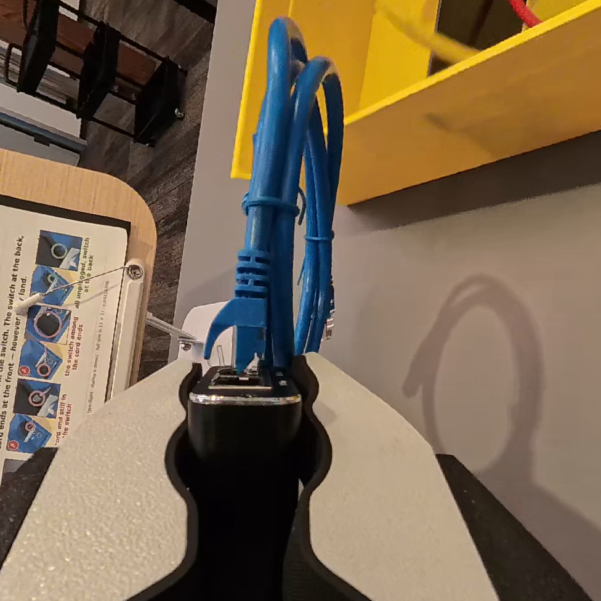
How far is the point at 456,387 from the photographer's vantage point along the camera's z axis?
0.311 metres

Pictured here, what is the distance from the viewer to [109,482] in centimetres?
7.8

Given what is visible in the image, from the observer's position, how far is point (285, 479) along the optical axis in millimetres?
91

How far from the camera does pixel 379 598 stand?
0.203 feet

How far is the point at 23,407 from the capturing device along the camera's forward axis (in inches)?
13.56

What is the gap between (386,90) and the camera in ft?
1.403

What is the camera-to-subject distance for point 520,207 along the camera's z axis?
0.318 m

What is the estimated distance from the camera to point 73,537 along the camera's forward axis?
0.066 metres

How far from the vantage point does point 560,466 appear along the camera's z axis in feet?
0.838
